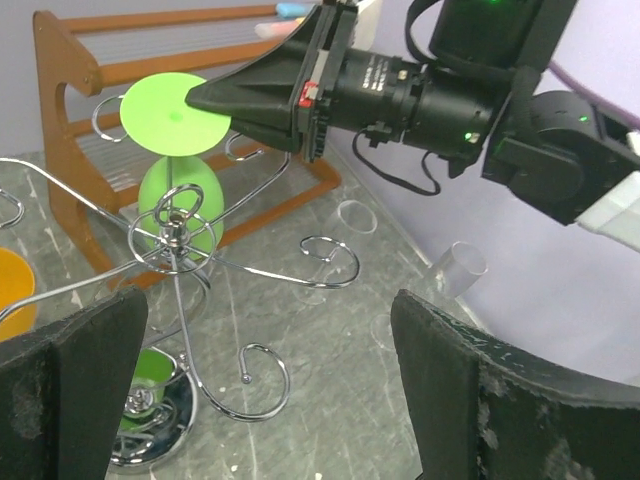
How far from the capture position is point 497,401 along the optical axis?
0.077 m

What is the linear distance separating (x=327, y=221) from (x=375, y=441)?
0.397m

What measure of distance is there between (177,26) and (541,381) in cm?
55.6

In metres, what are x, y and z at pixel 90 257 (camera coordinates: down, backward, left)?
(0.024, -0.566, 0.314)

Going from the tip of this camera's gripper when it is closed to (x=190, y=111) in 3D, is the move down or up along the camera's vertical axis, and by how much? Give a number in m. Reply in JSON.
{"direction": "up", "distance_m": 0.110}

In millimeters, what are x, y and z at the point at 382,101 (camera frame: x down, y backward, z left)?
(-93, -294, -41)

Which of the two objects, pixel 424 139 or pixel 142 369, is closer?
pixel 424 139

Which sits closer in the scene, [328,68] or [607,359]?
[328,68]

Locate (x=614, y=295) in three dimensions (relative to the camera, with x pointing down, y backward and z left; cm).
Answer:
(8.6, -69.8, -45.3)

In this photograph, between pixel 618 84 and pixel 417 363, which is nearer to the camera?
pixel 417 363

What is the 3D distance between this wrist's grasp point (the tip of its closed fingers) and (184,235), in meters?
0.144

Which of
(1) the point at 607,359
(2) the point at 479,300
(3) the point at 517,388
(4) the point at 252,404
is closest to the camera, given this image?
(3) the point at 517,388

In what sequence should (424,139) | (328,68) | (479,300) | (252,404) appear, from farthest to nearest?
(479,300) → (252,404) → (424,139) → (328,68)

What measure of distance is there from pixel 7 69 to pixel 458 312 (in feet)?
2.702

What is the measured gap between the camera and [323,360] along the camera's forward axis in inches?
25.08

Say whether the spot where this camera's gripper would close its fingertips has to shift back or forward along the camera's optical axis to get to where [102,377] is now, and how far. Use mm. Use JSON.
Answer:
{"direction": "back", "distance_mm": 40}

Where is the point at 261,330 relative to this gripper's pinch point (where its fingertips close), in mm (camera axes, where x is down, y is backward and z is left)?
(114, -478, 68)

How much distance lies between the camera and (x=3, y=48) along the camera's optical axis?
21.00 inches

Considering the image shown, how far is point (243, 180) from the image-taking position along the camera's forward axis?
0.809 meters

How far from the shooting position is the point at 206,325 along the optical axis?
1.958ft

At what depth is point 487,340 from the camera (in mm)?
99

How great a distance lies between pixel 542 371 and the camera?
82 millimetres

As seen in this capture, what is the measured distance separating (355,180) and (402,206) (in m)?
0.115

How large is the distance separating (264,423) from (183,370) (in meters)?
0.124

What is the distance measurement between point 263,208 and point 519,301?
0.496 metres

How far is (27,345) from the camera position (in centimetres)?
8.5

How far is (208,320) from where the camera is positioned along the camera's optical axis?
0.602m
